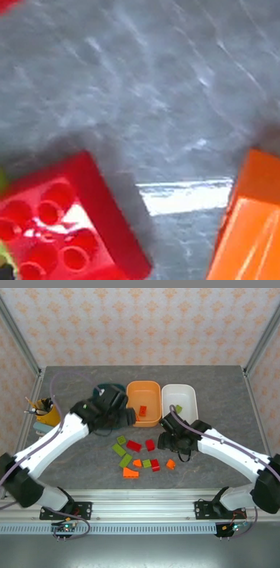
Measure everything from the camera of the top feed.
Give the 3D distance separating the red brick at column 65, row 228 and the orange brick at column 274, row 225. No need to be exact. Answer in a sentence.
Measured in 3D, the distance from the red brick at column 65, row 228 to the orange brick at column 274, row 225 is 65 millimetres.

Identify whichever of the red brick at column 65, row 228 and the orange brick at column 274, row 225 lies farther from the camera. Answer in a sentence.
Between the red brick at column 65, row 228 and the orange brick at column 274, row 225, the object deeper in the scene is the red brick.

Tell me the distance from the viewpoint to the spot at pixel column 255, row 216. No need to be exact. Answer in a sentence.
Along the camera's viewing axis, the spot at pixel column 255, row 216 is 149 millimetres out.

